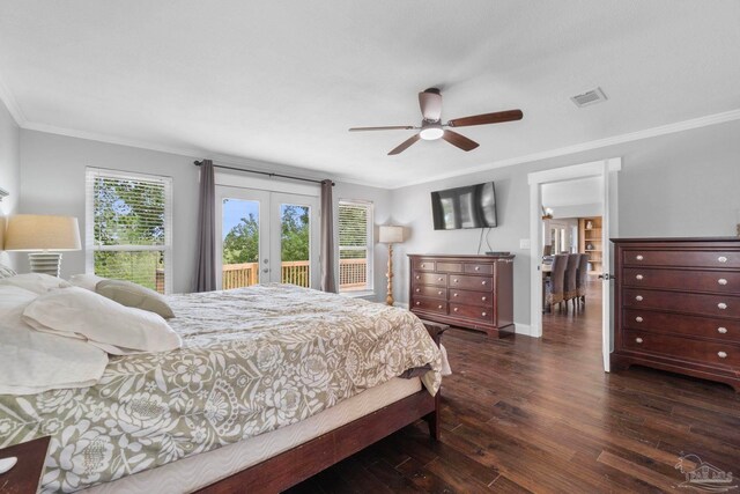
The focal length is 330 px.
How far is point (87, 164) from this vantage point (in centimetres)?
352

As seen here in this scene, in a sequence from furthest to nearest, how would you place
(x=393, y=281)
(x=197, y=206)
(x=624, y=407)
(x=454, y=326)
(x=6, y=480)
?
1. (x=393, y=281)
2. (x=454, y=326)
3. (x=197, y=206)
4. (x=624, y=407)
5. (x=6, y=480)

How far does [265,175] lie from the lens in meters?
4.80

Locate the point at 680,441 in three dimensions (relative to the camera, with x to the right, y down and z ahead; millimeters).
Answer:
(1939, 1213, 2059)

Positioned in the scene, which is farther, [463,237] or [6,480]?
[463,237]

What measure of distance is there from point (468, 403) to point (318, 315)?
57.3 inches

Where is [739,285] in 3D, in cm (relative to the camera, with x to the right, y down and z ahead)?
(304, 31, 271)

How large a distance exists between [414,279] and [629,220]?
2913 millimetres

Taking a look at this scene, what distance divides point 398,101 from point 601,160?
8.75 ft

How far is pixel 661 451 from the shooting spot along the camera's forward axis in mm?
1949

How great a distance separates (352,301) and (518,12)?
2.03 m

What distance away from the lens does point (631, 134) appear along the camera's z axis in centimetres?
357

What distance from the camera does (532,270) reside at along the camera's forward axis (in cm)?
446

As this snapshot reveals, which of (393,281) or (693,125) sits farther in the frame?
(393,281)

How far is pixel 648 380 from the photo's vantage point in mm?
3012

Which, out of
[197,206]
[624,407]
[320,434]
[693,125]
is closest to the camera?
[320,434]

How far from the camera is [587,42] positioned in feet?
6.52

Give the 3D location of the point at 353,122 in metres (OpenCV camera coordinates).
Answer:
(-0.16, -1.22, 3.22)

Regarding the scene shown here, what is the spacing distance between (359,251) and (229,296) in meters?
3.47

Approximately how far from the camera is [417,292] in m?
5.40

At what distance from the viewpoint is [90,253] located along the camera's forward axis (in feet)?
11.7

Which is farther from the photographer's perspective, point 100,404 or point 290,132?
point 290,132

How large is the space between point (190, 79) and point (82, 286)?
1588 millimetres
